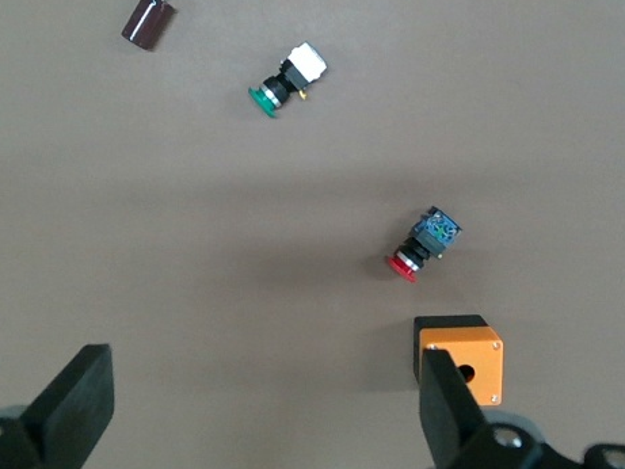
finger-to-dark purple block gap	0.428 meters
